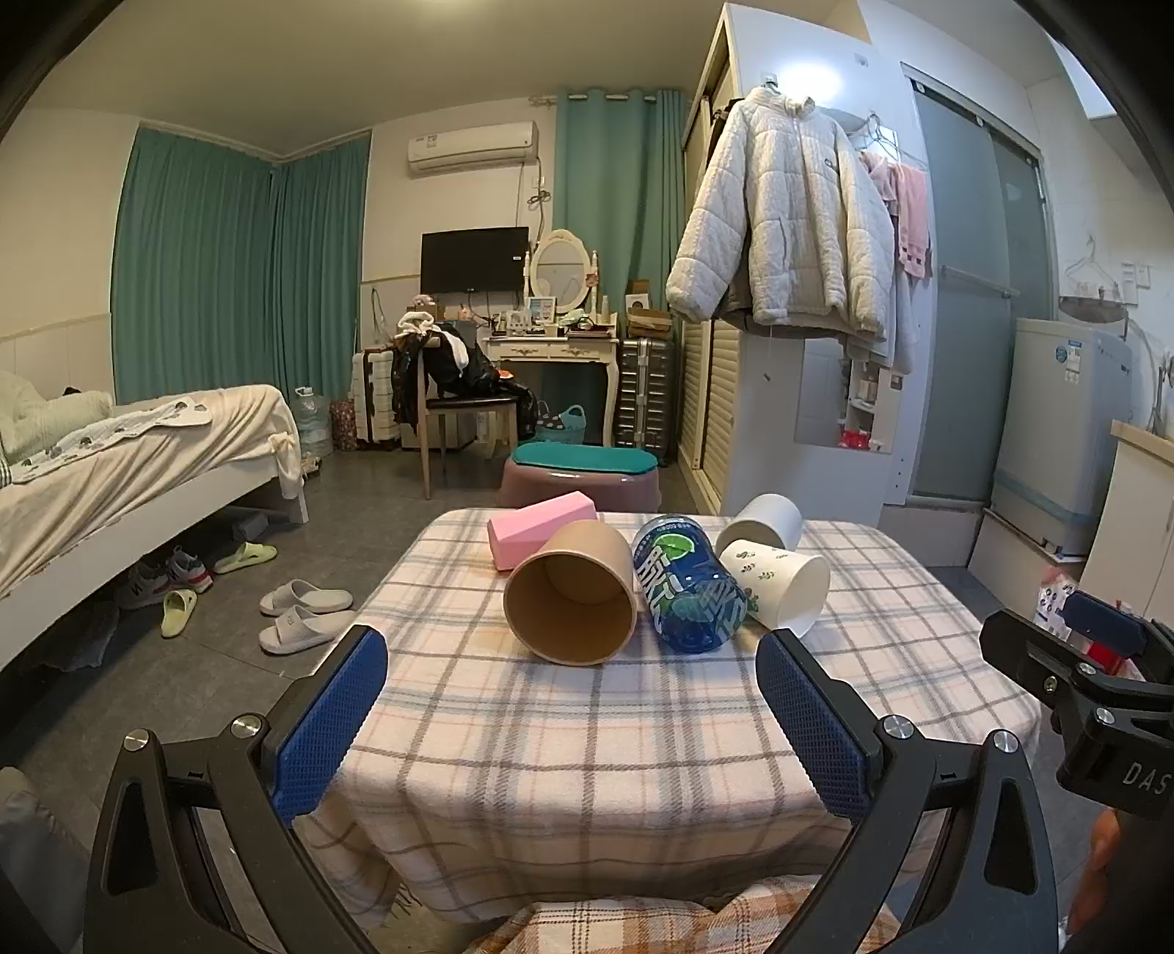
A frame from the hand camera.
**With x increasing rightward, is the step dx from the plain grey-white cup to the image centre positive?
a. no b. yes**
a

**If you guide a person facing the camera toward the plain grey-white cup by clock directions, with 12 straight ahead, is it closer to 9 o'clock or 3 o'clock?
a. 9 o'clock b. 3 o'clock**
a

